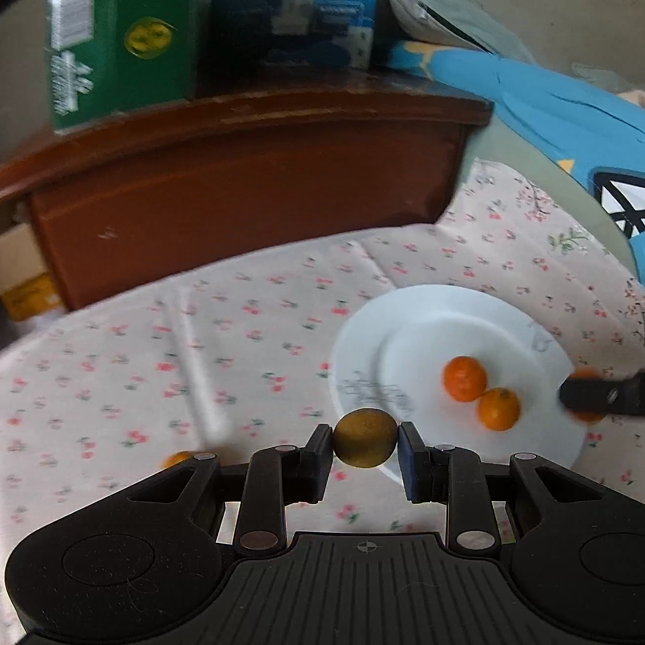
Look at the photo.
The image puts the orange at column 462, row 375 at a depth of 10 inches.
